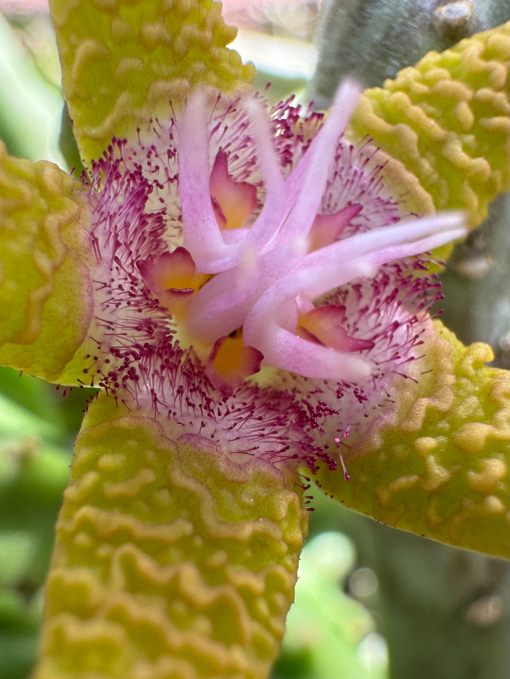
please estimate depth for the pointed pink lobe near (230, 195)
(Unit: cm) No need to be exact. 3 cm
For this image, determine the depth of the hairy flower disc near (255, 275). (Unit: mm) 29 mm
